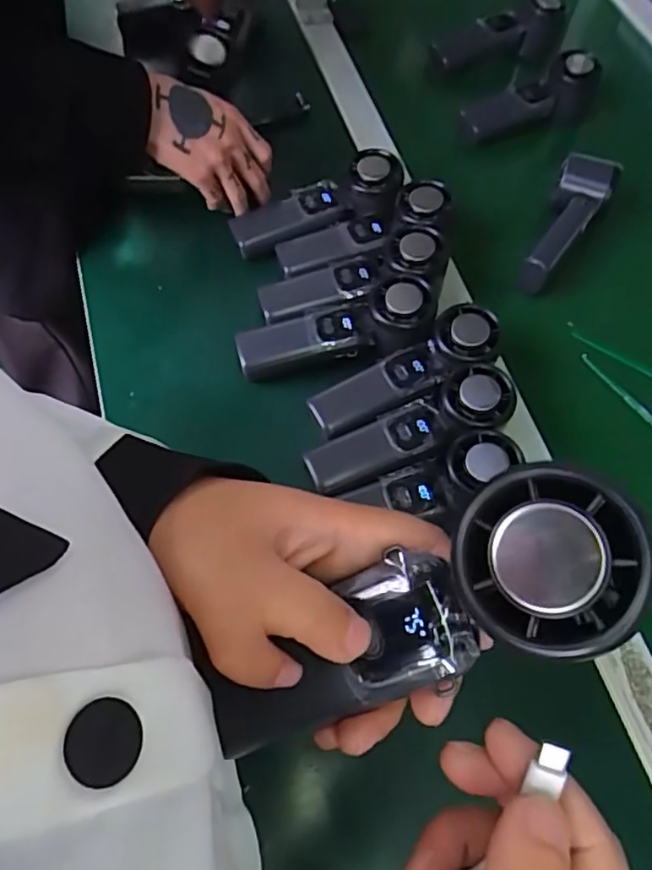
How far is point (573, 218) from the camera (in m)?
0.577
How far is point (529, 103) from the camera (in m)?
0.664
